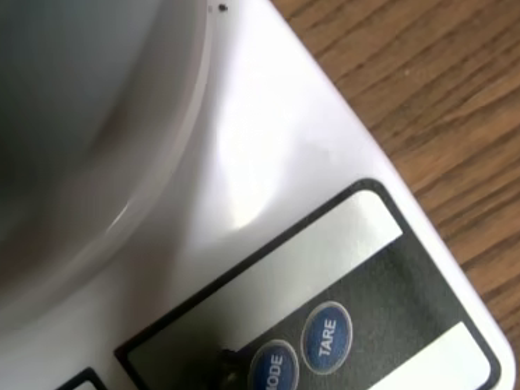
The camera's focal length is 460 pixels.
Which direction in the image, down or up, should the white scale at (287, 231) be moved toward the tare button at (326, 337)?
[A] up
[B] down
[B]
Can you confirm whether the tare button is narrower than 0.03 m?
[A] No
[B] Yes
[B]
